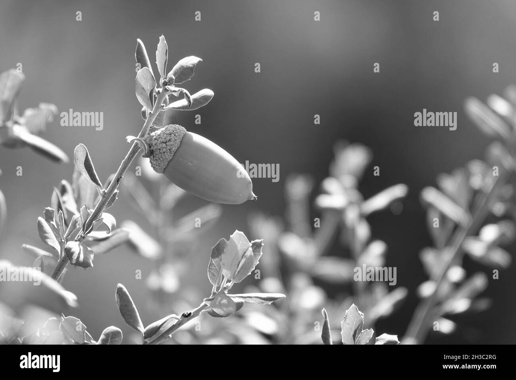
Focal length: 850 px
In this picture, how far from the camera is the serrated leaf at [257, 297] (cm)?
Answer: 19.3 cm
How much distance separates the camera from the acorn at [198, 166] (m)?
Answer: 0.208 m
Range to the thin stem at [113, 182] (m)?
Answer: 0.185 m
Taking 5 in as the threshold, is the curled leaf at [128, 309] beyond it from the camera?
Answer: yes
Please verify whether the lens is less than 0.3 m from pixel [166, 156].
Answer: yes
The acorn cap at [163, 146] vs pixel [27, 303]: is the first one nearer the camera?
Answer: no
